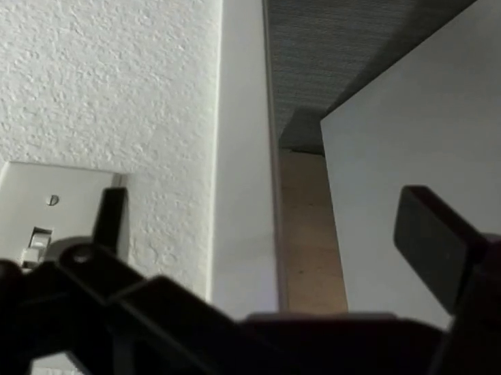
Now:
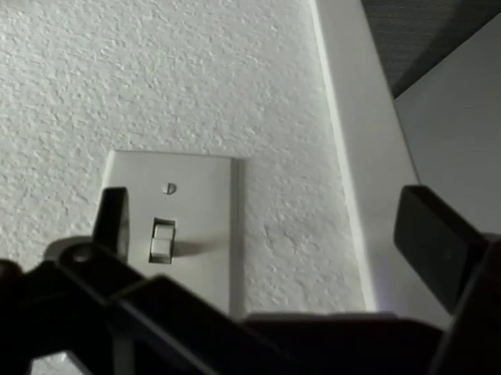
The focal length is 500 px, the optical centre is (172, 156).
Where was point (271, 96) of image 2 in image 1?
[165, 115]
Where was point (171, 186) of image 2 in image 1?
[54, 197]
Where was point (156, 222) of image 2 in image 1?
[35, 231]
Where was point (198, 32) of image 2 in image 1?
[109, 48]
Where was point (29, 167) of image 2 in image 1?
out of view
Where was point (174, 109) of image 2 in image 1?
[73, 123]
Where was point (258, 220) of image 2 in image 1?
[129, 232]
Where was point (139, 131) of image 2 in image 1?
[37, 143]
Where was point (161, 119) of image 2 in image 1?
[59, 132]
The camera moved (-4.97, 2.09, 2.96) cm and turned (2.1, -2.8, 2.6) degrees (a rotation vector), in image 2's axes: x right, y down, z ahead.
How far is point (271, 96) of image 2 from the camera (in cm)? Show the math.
In image 1: (165, 115)
Lens distortion: small
Without the rotation = (165, 115) rotated by (-2.1, 2.8, -2.6) degrees = (188, 133)
Parallax in x = 188 - 271 = -83 px
Pixels from centre = 188 - 172 = 16 px
Depth = (focal length * move right - pixels from centre * move ahead) / parallax = (500 * (-4.97) - 16 * 2.96) / (-83) = (-2485 - 47.36) / (-83) = -2532.36 / (-83) = 30.5 cm
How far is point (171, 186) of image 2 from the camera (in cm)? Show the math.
In image 1: (54, 197)
Lens distortion: small
Without the rotation = (54, 197) rotated by (-2.1, 2.8, -2.6) degrees = (81, 220)
Parallax in x = 81 - 171 = -90 px
Pixels from centre = 81 - 172 = -91 px
Depth = (focal length * move right - pixels from centre * move ahead) / parallax = (500 * (-4.97) - (-91) * 2.96) / (-90) = (-2485 - (-269.36)) / (-90) = -2215.64 / (-90) = 24.6 cm
